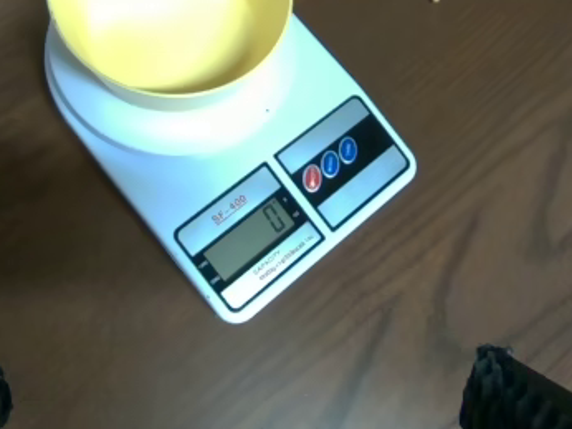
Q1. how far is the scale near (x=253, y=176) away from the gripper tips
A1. Estimated at 8.3 inches.

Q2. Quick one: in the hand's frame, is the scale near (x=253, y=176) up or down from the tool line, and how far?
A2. It's 2.0 inches down in the gripper's frame.

